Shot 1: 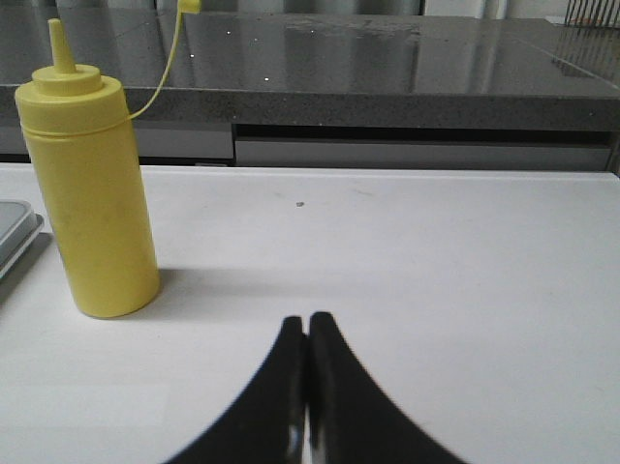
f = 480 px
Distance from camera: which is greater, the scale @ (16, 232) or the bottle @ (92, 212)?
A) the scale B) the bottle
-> A
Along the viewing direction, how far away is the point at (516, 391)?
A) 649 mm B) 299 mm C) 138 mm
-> B
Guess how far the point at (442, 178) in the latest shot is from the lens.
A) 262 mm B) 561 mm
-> B
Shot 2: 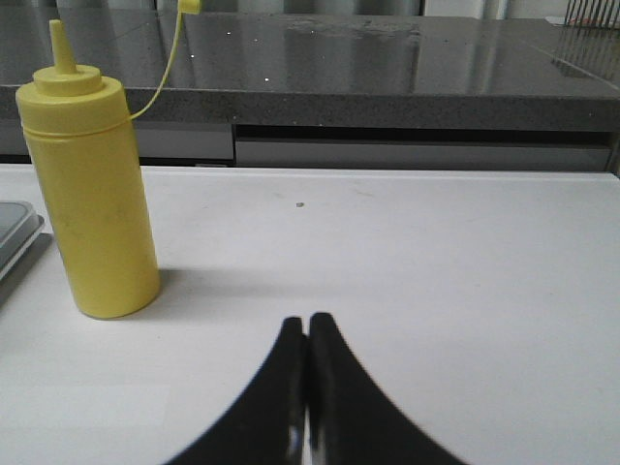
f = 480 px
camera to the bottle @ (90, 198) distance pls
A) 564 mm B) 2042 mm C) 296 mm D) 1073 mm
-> C
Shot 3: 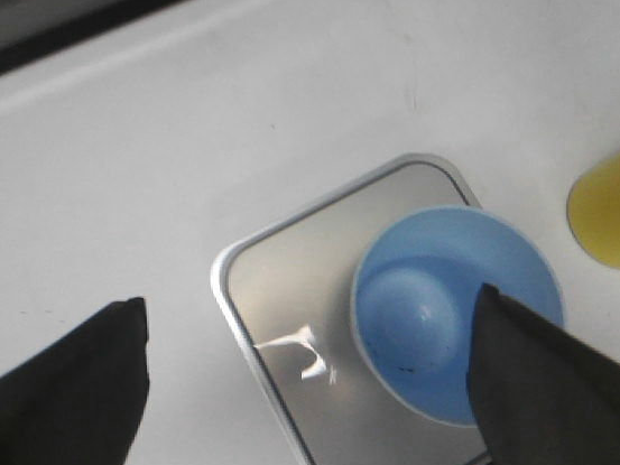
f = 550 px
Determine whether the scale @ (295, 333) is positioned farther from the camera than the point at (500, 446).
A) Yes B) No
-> A
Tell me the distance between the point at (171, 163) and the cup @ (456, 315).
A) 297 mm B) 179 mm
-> B
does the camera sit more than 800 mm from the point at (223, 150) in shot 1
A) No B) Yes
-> A
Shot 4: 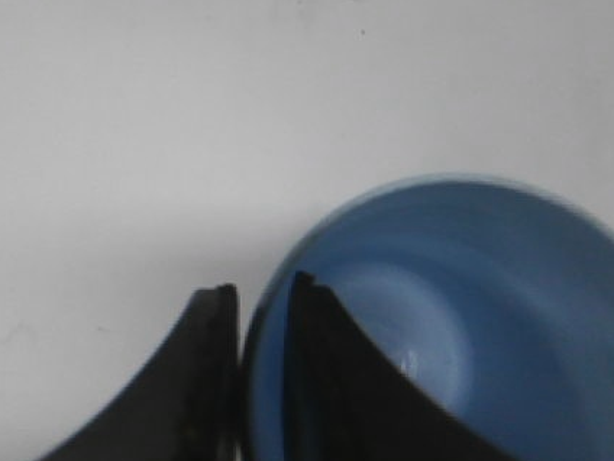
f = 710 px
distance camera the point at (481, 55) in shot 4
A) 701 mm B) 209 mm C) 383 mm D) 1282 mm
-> B
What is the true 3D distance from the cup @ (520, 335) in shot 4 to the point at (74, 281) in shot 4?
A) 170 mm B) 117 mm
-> B
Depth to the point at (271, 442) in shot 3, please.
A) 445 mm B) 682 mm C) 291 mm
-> C
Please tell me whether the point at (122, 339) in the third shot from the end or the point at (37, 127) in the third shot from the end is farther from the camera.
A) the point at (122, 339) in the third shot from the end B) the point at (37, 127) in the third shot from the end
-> A
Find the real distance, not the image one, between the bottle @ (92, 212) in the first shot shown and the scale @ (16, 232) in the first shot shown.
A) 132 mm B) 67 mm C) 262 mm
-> A
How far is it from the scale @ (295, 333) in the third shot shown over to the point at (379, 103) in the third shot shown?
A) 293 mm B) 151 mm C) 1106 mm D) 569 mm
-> B
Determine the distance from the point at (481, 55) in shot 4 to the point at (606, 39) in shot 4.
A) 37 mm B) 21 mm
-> A
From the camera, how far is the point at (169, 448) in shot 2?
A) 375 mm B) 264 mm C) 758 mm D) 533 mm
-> B
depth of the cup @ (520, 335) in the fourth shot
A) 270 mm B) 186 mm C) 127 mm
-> B
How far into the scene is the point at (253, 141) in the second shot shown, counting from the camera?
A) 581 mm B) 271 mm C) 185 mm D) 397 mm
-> A
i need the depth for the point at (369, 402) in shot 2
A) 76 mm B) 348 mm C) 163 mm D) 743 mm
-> A
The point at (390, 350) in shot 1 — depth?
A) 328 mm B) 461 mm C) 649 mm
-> A
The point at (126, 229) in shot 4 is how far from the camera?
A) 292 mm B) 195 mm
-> B
